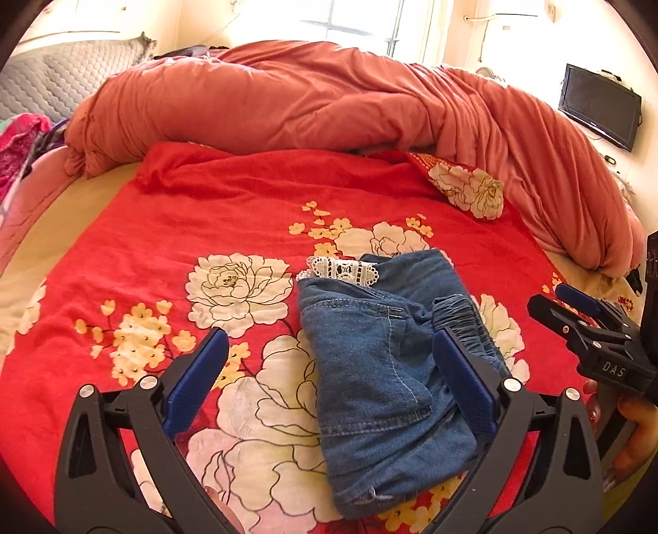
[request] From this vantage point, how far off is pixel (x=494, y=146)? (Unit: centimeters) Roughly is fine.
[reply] 44 centimeters
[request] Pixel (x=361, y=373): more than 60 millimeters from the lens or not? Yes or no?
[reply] yes
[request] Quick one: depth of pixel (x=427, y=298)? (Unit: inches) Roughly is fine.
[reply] 10 inches
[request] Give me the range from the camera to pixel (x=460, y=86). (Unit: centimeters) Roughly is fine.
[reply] 46 centimeters
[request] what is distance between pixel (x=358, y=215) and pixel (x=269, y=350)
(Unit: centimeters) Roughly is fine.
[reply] 24 centimeters
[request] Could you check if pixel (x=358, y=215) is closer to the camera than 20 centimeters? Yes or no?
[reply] no
